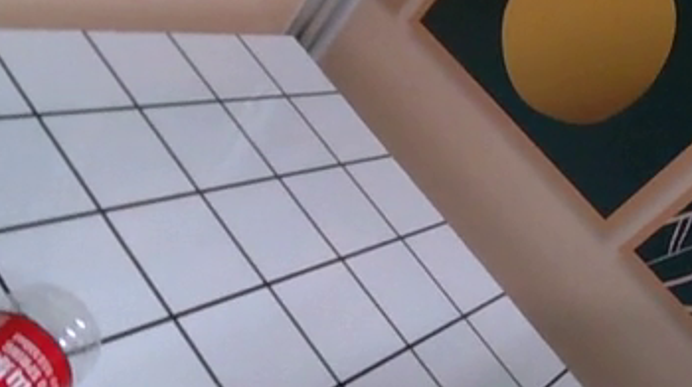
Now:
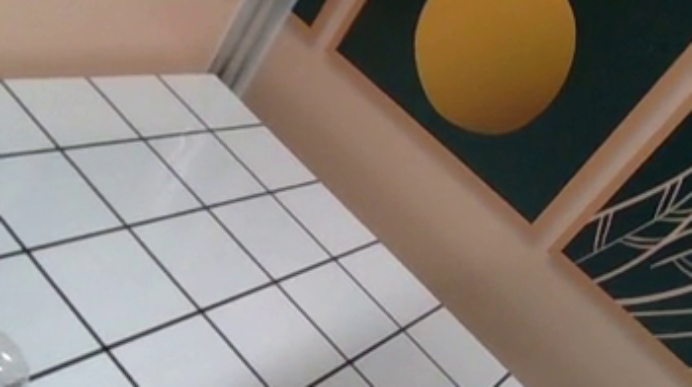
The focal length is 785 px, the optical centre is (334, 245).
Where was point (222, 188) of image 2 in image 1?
[294, 157]
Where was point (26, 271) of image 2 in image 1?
[100, 232]
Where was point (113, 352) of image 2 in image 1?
[180, 321]
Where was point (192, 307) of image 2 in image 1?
[259, 279]
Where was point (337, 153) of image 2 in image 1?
[410, 127]
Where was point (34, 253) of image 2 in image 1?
[109, 214]
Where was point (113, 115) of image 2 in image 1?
[192, 74]
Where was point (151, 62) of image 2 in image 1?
[231, 20]
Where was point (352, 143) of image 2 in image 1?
[427, 118]
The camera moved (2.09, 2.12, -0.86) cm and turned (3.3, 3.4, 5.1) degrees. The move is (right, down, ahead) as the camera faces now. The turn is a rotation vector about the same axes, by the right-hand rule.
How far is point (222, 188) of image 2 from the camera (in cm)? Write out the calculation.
In image 1: (294, 157)
Lens distortion: small
With the camera's turn undone = (294, 157) rotated by (-3.3, -3.4, -5.1) degrees = (242, 208)
Parallax in x = 242 - 222 = 20 px
Pixels from centre = 242 - 334 = -92 px
Depth = (focal length · move right - pixels from centre · move ahead) / parallax = (785 · 2.09 - (-92) · (-0.86)) / 20 = (1640.65 - 79.12) / 20 = 1561.53 / 20 = 78.1 cm
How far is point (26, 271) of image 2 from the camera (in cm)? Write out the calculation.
In image 1: (100, 232)
Lens distortion: small
With the camera's turn undone = (100, 232) rotated by (-3.3, -3.4, -5.1) degrees = (50, 301)
Parallax in y = 301 - 271 = 30 px
Pixels from centre = 301 - 245 = 56 px
Depth = (focal length · move down - pixels from centre · move ahead) / parallax = (785 · 2.12 - 56 · (-0.86)) / 30 = (1664.2 - (-48.16)) / 30 = 1712.36 / 30 = 57.1 cm
